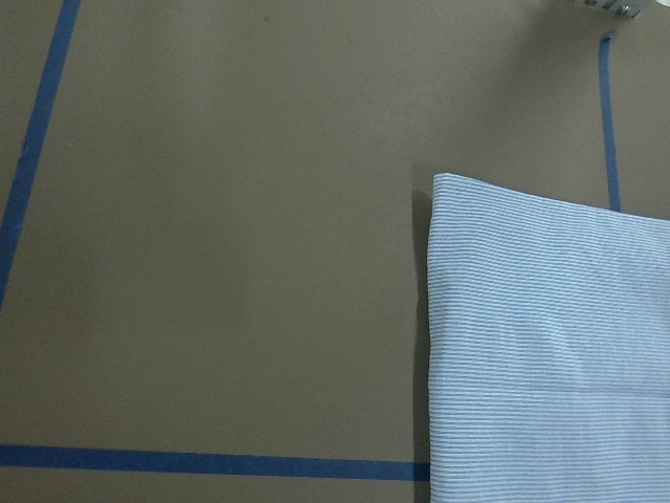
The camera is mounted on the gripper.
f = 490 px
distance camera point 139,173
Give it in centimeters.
About 28.6 cm

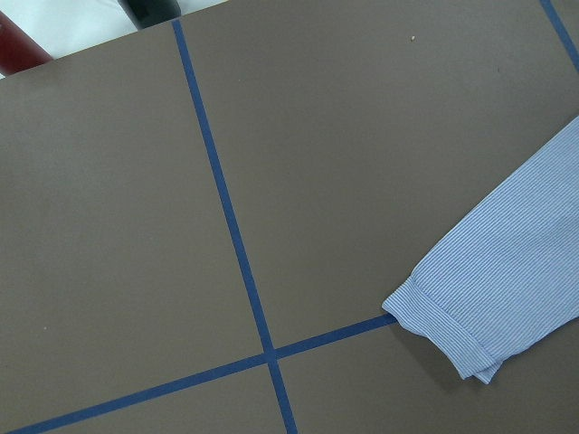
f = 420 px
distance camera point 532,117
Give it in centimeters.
About 43.6 cm

